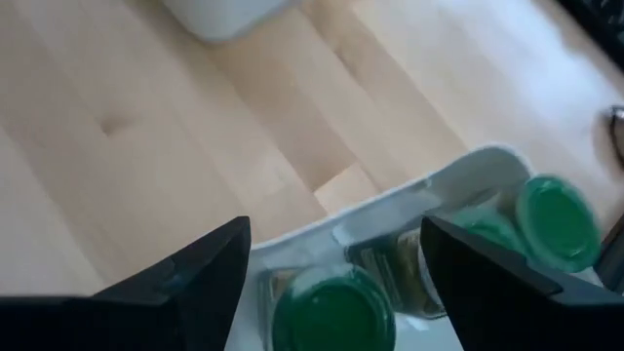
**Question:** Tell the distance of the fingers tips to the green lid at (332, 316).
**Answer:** 1.4 in

